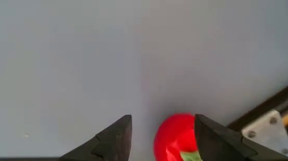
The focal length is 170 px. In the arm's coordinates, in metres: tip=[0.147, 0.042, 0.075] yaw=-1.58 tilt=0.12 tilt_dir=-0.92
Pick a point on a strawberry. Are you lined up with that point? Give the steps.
Strawberry: pixel (178, 143)
Going straight down, the gripper lands at: (152, 88)
Error right in the picture: about 0.018 m
Error up in the picture: about -0.037 m
Picture right, in the arm's axes = (cos(yaw), sin(yaw)) = (cos(-1.58), sin(-1.58)) = (-0.009, -1.000)
Picture up, in the arm's axes = (-sin(yaw), cos(yaw)) = (1.000, -0.009)
Move = error right * picture right + error up * picture up = 0.018 * (-0.009, -1.000) + (-0.037) * (1.000, -0.009) = (-0.037, -0.018) m
New position = tip + move = (0.147, 0.042) + (-0.037, -0.018) = (0.110, 0.024) m
Distance to move = sqrt((-0.037)^2 + (-0.018)^2) = 0.041 m
Lined up (within 0.02 m)? 0.041 >= 0.02, so no
